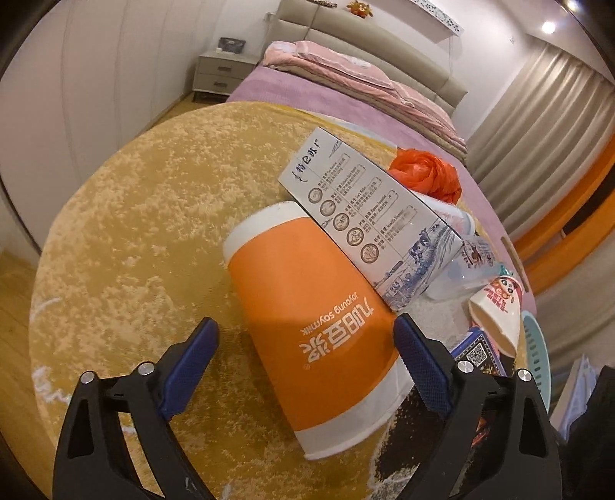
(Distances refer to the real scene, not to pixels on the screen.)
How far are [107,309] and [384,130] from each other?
1.231 metres

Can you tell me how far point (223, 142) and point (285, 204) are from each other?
13.8cm

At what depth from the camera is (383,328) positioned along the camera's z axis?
0.106m

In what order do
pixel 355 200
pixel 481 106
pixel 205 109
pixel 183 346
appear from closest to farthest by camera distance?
pixel 183 346
pixel 355 200
pixel 205 109
pixel 481 106

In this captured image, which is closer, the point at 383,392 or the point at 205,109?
the point at 383,392

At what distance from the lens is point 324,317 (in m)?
0.096

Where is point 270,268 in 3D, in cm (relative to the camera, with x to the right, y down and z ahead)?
(-1.6, 0.6, 10.2)

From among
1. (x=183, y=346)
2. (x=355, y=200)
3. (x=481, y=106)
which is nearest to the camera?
(x=183, y=346)

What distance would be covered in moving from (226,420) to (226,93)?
81.61 inches

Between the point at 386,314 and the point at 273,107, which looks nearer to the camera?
the point at 386,314

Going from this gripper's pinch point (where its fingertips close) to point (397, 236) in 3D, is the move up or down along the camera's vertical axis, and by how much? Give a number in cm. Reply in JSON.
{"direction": "up", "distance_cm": 4.4}

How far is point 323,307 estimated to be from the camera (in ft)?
0.321

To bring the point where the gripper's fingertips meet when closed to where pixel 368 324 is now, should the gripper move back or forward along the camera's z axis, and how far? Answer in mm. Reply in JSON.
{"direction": "back", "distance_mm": 28}

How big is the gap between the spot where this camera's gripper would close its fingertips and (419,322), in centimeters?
10.7

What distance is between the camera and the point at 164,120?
48.78 inches

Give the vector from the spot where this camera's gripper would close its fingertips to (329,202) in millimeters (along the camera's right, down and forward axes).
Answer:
(15, -68, 18)

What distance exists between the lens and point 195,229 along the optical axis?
146 mm

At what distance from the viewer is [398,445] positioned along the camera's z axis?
0.113 meters

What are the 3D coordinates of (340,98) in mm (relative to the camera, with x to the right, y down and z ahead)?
(183, -868, 1098)

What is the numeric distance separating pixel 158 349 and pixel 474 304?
0.260m

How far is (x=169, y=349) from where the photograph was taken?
0.078 meters

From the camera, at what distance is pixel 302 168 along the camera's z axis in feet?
0.542

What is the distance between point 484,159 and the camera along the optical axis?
179.2 cm

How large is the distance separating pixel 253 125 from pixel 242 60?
181.2 cm

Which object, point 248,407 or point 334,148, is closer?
point 248,407

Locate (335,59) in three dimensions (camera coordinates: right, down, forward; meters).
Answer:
(0.177, -1.234, 1.111)

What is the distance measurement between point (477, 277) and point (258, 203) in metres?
0.205
